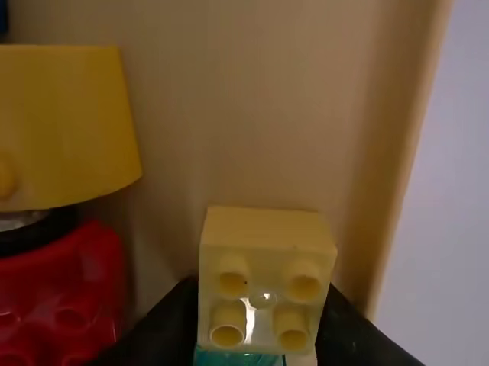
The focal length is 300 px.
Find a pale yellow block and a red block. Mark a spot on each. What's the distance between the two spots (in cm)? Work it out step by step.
Pale yellow block: at (263, 263), depth ≈ 7.2 cm
Red block: at (64, 293), depth ≈ 6.7 cm
Offset in the image plane ≈ 4.6 cm
Depth offset = 7.2 − 6.7 = 0.5 cm
Distance = √(offset in the image plane² + depth offset²) = √(4.6² + 0.5²) = 4.6 cm
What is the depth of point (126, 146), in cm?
7.2
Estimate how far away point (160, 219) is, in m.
0.086
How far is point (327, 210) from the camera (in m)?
0.085
